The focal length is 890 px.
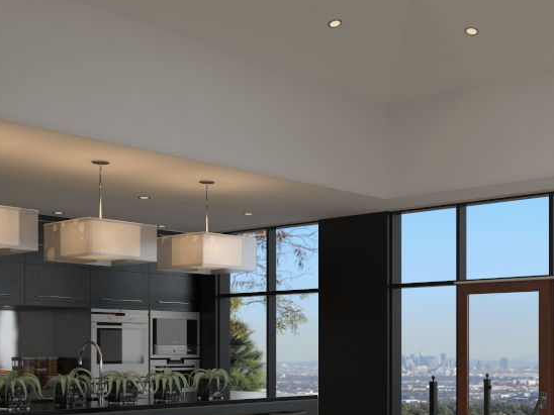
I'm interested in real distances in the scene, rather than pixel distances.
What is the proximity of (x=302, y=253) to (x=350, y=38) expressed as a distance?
9.98 ft

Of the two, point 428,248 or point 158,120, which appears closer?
point 158,120

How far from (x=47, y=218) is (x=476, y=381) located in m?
4.43

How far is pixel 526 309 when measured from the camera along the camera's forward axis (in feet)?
23.9

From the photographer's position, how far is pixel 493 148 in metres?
7.10

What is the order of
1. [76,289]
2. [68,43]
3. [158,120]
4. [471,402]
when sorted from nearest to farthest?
1. [68,43]
2. [158,120]
3. [471,402]
4. [76,289]

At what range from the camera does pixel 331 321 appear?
8796mm

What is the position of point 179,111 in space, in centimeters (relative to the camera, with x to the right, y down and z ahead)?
(-65, -63, 631)

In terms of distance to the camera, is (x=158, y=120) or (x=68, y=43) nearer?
(x=68, y=43)

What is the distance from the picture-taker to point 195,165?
654cm

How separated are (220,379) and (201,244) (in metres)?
1.00

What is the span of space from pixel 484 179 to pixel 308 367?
119 inches

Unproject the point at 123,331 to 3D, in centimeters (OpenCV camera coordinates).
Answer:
(-160, 131, 946)

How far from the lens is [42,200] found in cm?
817

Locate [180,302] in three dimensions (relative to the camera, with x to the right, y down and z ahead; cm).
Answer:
(-107, 106, 1003)

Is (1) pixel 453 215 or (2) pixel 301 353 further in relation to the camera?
(2) pixel 301 353

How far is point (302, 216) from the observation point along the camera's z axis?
8.89 metres

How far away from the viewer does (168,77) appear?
6278 millimetres

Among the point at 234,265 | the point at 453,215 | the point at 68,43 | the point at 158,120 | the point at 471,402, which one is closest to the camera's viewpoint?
the point at 68,43

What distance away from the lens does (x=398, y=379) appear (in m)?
8.24

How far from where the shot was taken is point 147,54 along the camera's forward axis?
6.18m

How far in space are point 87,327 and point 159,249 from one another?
257 cm

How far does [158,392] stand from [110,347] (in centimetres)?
318
